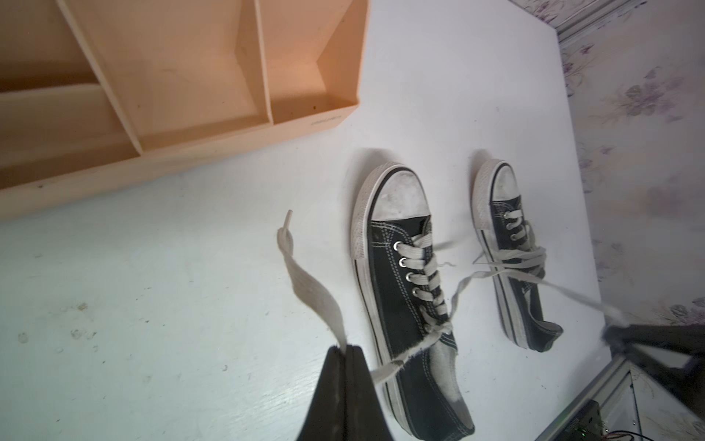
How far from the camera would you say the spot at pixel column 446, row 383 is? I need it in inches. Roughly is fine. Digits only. 9
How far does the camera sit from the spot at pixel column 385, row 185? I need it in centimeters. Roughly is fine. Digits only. 24
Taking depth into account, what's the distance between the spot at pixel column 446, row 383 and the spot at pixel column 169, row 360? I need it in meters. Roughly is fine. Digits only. 0.24
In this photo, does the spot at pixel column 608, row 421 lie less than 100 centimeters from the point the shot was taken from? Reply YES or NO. YES
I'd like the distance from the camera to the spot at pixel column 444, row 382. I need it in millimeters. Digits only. 238
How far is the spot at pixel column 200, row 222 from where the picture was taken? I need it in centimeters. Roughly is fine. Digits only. 19
